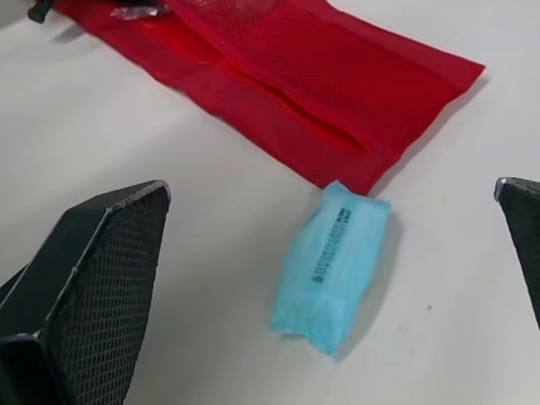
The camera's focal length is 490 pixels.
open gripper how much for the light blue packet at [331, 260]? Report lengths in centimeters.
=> 4.5 centimeters
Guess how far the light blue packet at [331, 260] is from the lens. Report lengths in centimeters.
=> 25.6 centimeters
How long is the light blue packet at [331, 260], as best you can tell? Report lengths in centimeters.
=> 8.3 centimeters
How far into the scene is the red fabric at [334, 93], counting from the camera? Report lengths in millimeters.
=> 365 millimeters
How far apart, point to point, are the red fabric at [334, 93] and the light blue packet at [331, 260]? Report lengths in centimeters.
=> 15.1 centimeters
